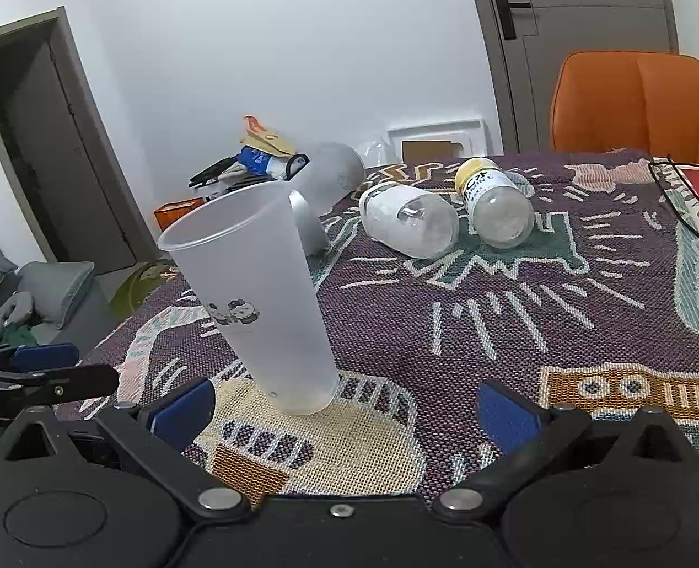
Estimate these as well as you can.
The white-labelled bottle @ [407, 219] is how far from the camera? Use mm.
~384 mm
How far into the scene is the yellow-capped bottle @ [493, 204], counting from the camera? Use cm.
~37.4 cm
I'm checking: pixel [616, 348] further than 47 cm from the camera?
No
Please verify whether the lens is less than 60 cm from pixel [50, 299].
No
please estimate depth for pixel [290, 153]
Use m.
~1.975 m
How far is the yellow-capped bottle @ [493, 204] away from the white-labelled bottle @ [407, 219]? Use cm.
~8.5 cm
